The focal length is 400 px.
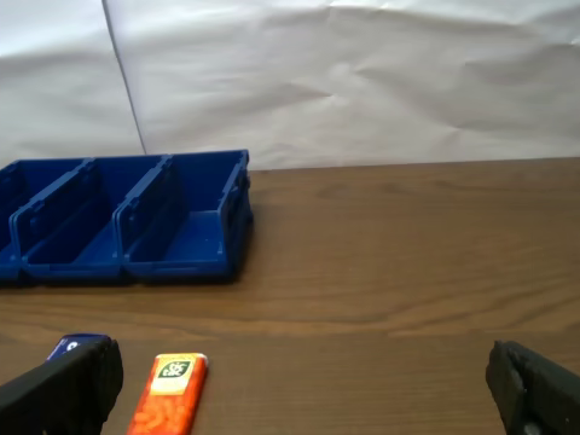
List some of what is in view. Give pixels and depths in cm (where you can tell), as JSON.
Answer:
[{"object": "orange box", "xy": [170, 389], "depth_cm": 26.8}, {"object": "blue pack", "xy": [75, 348]}, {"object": "tray", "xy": [92, 218], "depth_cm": 47.6}]

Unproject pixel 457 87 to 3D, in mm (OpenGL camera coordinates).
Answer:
(229, 178, -531)

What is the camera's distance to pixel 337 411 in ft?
0.853

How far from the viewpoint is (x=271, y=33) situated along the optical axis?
511mm

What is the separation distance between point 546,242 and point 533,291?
0.291 feet

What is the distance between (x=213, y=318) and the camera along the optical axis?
348mm

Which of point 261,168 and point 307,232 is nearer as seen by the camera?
point 307,232

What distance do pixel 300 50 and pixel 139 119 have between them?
9.91 inches

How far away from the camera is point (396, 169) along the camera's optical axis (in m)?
0.580

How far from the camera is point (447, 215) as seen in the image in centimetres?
46.2

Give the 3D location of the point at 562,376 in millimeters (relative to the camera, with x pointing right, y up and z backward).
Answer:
(52, -30, -72)

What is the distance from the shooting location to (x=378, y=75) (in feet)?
1.734

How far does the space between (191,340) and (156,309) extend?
0.187ft

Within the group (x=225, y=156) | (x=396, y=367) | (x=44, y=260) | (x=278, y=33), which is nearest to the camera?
(x=396, y=367)

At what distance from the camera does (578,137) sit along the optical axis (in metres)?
0.557

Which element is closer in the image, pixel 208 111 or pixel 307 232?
pixel 307 232

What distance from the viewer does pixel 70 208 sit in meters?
0.440

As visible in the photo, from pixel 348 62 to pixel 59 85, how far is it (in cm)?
40.3
